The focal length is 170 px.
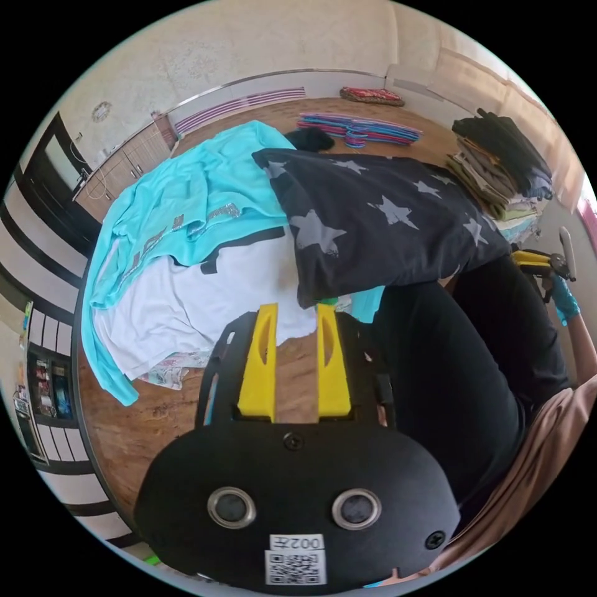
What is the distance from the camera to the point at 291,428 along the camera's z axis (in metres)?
0.049

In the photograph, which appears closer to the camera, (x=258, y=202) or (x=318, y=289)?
(x=318, y=289)

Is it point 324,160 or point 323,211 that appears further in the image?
point 324,160

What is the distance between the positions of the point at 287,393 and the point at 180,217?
73.5cm

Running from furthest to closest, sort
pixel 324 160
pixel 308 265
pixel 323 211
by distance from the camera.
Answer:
pixel 324 160, pixel 323 211, pixel 308 265

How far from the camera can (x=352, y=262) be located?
18.8 centimetres

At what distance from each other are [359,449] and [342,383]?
30mm

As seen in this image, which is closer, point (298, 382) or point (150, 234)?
point (150, 234)

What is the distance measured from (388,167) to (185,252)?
0.452 meters

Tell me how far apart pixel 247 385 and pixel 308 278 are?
0.409 feet

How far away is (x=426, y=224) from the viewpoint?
0.760 feet

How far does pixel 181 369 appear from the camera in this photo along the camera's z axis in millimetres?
519

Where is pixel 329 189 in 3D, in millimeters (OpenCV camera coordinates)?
(42, -176, 237)

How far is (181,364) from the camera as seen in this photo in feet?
1.219

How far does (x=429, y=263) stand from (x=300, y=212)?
0.627 ft

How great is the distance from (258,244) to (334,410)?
19.7cm

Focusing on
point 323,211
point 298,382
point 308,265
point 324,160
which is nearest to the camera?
point 308,265

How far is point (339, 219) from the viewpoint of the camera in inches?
8.37

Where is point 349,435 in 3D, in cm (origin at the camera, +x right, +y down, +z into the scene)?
(1.6, 4.3, 4.7)

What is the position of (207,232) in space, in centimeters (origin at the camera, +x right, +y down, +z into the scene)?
(-13.8, -10.5, 22.4)

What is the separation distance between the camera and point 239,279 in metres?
0.204

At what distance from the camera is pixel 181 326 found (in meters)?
0.228

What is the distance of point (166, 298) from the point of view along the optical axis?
209mm
